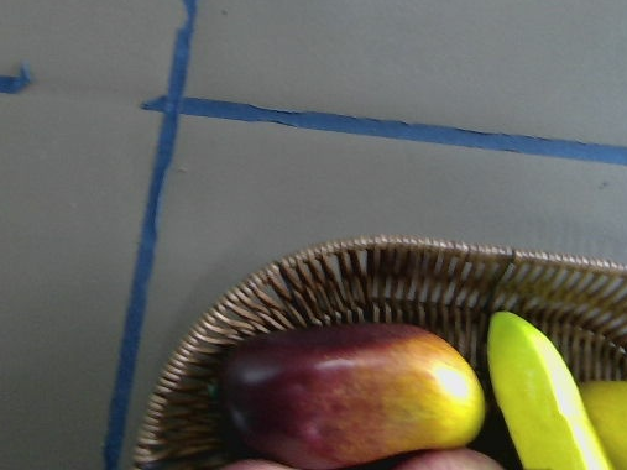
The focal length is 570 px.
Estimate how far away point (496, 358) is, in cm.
26.9
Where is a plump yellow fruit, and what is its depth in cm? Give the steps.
Position in the image: (554, 438)
Endpoints: (504, 412), (574, 382)
Apparent span = sqrt((574 - 504)**2 + (412 - 382)**2) = 76 px
Physical span ~ 3.3 cm
Distance = focal length * physical span / apparent span = 570 * 3.3 / 76 = 24.8 cm
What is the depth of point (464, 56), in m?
0.32
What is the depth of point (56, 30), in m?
0.34
